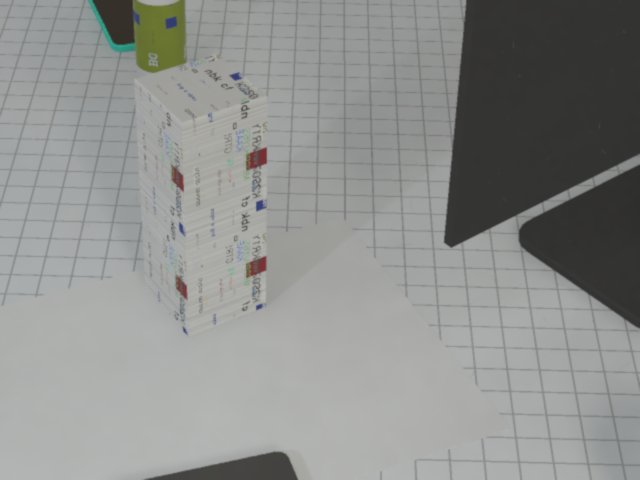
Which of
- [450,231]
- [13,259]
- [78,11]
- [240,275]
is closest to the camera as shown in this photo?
[450,231]

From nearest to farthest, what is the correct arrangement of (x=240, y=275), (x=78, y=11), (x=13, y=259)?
(x=240, y=275) < (x=13, y=259) < (x=78, y=11)

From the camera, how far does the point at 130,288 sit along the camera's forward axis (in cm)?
125.5

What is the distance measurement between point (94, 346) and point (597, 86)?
1.396 feet

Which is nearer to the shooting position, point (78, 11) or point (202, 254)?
point (202, 254)

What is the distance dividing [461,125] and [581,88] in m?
0.118

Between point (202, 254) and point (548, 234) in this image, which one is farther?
point (548, 234)

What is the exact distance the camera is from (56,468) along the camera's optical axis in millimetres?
1094

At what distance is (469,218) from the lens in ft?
3.649

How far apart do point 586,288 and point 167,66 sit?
0.471 metres

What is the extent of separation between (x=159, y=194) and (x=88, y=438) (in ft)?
0.615

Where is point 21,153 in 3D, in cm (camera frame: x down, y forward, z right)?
(-7.8, 140.4, -26.8)

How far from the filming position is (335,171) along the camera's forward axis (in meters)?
1.394

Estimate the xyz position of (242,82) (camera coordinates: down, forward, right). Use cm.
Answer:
(-11.4, 113.4, -5.6)

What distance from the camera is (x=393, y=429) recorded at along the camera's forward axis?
1134 millimetres

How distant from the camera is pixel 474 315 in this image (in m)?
1.240

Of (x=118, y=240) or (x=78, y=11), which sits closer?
(x=118, y=240)

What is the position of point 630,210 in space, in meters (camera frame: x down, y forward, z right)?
(-0.025, 1.342, 0.266)

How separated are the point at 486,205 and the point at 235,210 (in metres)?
0.188

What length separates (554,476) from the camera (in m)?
1.102

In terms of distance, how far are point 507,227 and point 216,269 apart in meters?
0.283

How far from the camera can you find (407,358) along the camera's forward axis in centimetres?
119.6

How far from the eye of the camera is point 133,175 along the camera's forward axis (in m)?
1.381
